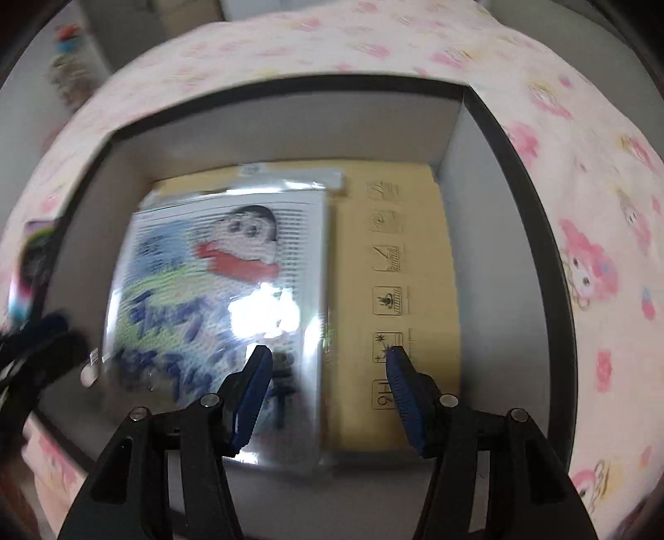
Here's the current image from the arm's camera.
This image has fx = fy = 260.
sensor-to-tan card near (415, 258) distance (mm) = 157
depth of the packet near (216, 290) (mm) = 145
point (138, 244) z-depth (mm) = 166
